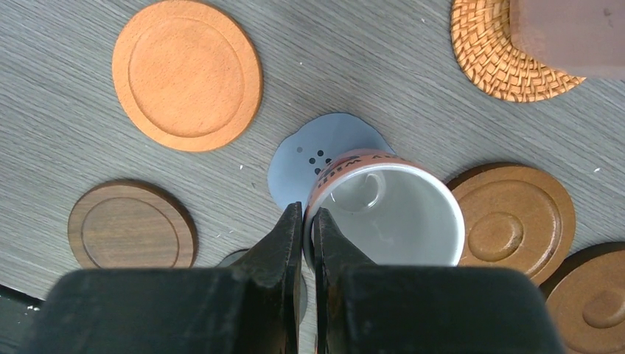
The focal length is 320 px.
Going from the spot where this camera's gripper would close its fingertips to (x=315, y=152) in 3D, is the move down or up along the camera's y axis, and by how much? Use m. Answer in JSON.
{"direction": "up", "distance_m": 0.034}

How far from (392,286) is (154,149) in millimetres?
215

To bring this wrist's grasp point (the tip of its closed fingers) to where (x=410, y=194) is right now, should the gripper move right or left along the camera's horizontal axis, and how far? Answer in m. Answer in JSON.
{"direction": "right", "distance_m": 0.053}

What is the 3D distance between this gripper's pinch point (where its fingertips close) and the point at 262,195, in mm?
81

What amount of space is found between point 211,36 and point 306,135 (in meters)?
0.081

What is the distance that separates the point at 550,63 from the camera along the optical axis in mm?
161

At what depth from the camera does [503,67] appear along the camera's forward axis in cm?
19.6

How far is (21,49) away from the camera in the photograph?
0.629 feet

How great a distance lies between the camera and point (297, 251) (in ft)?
0.298

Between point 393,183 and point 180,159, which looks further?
point 180,159

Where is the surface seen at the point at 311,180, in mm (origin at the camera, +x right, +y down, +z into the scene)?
(-2, 1, 220)

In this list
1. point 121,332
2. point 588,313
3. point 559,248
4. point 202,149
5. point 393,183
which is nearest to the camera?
point 121,332

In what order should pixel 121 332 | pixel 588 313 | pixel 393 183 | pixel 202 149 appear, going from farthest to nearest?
pixel 588 313 → pixel 202 149 → pixel 393 183 → pixel 121 332

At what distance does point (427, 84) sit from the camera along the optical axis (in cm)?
20.3

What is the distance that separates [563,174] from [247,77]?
0.228 m

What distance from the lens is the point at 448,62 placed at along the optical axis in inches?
7.86

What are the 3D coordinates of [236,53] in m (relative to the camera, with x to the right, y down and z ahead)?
(-0.046, -0.074, 0.189)

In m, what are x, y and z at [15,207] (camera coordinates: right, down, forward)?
(-0.211, 0.021, 0.223)

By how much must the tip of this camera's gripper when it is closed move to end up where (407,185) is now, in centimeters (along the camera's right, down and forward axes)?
(5.1, -1.3, 1.4)

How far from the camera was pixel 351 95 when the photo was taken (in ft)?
0.671

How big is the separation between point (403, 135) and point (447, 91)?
0.126 feet

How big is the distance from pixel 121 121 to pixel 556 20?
243 mm

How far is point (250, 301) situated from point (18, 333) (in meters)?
0.331

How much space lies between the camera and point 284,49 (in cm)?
19.5

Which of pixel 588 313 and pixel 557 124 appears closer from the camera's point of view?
pixel 557 124

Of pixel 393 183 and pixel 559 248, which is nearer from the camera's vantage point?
pixel 393 183

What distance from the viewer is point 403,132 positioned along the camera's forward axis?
212mm
